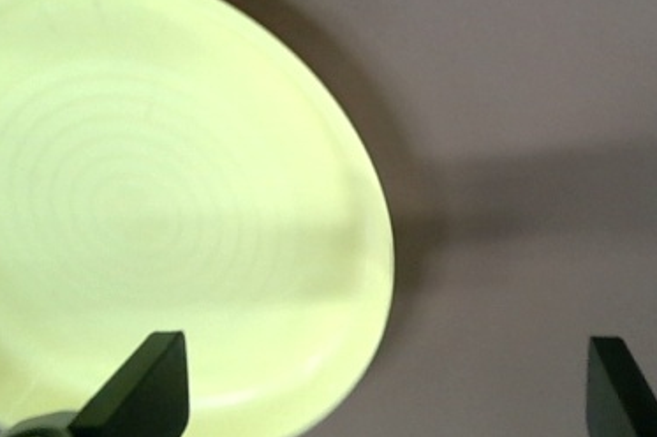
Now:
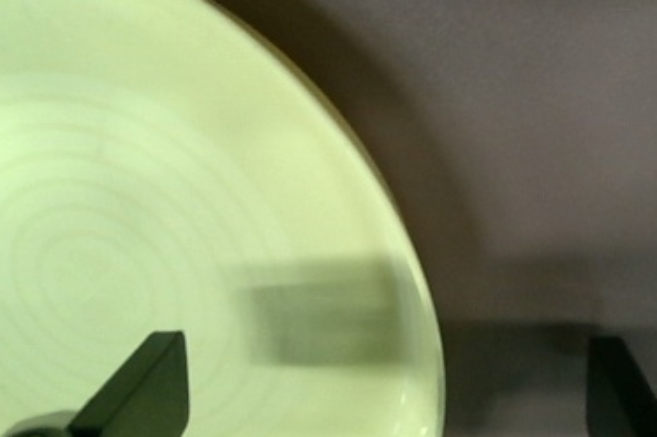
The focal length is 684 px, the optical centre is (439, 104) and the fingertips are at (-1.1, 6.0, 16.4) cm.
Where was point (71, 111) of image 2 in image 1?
[125, 87]
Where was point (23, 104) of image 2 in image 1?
[88, 82]
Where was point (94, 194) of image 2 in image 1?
[139, 146]
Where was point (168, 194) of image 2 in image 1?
[197, 145]
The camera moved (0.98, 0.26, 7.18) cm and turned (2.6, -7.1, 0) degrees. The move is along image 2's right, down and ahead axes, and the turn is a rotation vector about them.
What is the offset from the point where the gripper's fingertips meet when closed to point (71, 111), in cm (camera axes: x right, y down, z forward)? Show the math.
In image 1: (125, 87)
Lens distortion: small
Corrected for the turn = (125, 87) rotated by (-2.6, 7.1, 0) degrees = (223, 118)
Parallax in x = 223 - 71 = 152 px
Pixels from centre = 223 - 439 = -216 px
Depth = (focal length * move right - pixels from centre * move ahead) / parallax = (684 * 0.98 - (-216) * 7.18) / 152 = (670.32 - (-1550.88)) / 152 = 2221.2 / 152 = 14.6 cm
Right of the camera = (x - centre x) * depth / focal length = (71 - 439) * 14.6 / 684 = -7.9 cm
Down from the camera = (y - centre y) * depth / focal length = (111 - 104) * 14.6 / 684 = 0.1 cm
From the fingertips = (right, down, depth) - fingertips = (-7.9, 0.1, 14.6) - (-1.1, 6.0, 16.4) = (-6.8, -5.9, -1.8) cm
Between the fingers? no
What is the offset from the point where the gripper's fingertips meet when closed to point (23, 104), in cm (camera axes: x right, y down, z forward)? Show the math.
In image 1: (88, 82)
Lens distortion: small
Corrected for the turn = (88, 82) rotated by (-2.6, 7.1, 0) degrees = (189, 113)
Parallax in x = 189 - 23 = 166 px
Pixels from centre = 189 - 439 = -250 px
Depth = (focal length * move right - pixels from centre * move ahead) / parallax = (684 * 0.98 - (-250) * 7.18) / 166 = (670.32 - (-1795)) / 166 = 2465.32 / 166 = 14.9 cm
Right of the camera = (x - centre x) * depth / focal length = (23 - 439) * 14.9 / 684 = -9.1 cm
Down from the camera = (y - centre y) * depth / focal length = (104 - 104) * 14.9 / 684 = 0.0 cm
From the fingertips = (right, down, depth) - fingertips = (-9.1, 0.0, 14.9) - (-1.1, 6.0, 16.4) = (-8.0, -6.0, -1.5) cm
Between the fingers? no
